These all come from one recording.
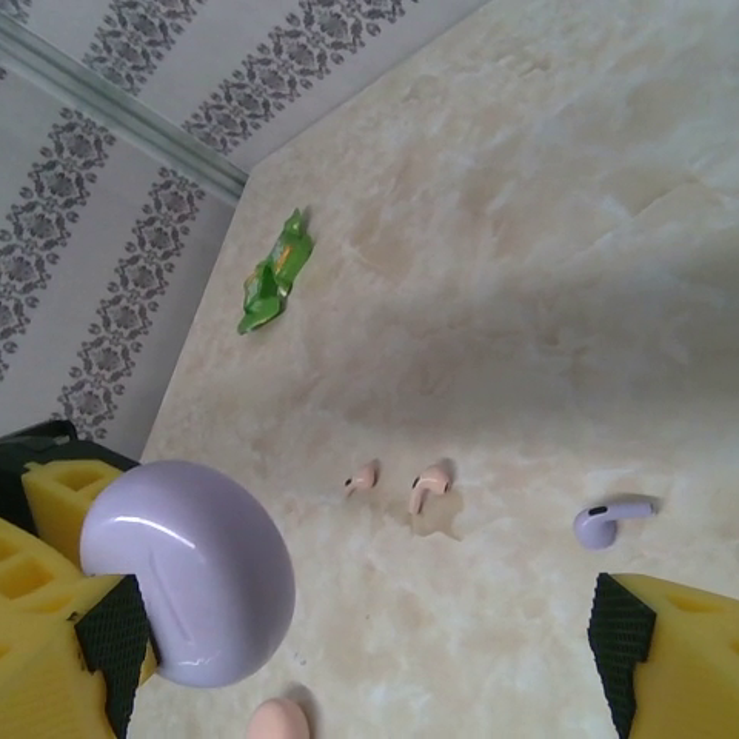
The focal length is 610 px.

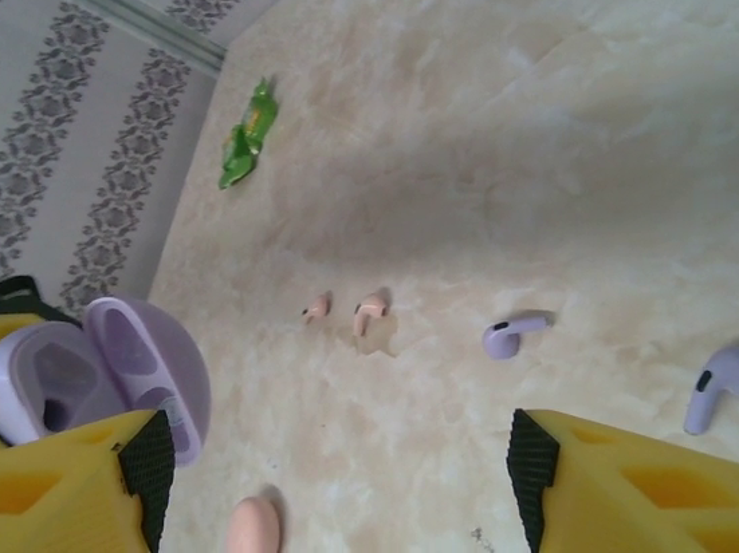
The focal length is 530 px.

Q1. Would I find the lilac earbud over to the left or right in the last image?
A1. Right.

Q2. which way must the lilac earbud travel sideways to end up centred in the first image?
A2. Left.

